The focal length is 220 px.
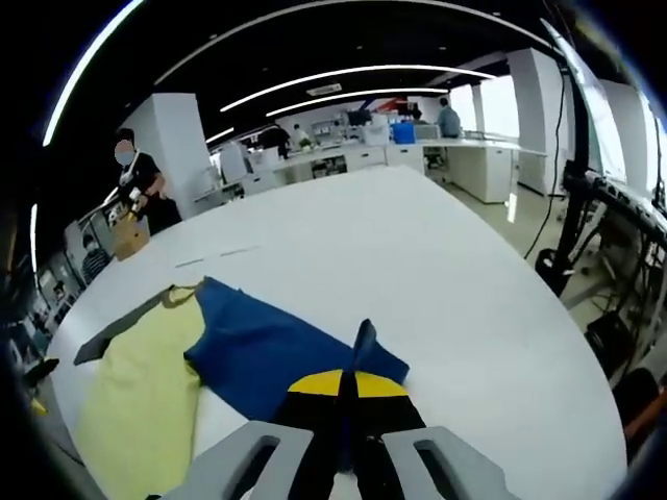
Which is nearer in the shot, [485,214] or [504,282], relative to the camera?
[504,282]

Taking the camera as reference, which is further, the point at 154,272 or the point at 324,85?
the point at 324,85

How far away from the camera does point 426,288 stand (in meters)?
0.246

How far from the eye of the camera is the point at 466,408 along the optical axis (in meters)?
0.124

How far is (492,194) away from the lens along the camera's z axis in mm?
2093

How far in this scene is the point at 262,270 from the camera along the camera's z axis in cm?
35.6

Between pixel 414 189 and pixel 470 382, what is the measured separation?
21.03 inches

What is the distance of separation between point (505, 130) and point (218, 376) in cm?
531.4

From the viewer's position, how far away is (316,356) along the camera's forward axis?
7.68 inches

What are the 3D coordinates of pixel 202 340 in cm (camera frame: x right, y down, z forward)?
(-16.0, 8.1, 20.5)

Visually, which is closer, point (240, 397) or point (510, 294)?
point (240, 397)

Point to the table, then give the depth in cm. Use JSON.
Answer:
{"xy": [438, 271], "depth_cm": 26.6}

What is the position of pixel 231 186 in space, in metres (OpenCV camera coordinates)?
(-1.300, -0.951, 2.203)

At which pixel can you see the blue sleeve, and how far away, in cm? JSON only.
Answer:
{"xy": [271, 349], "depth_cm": 21.0}

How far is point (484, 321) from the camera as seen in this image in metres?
0.186

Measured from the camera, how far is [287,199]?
0.732m

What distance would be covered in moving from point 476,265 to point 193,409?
37.5 cm

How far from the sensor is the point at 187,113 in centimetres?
200.9

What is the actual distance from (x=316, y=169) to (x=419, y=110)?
272.8 centimetres
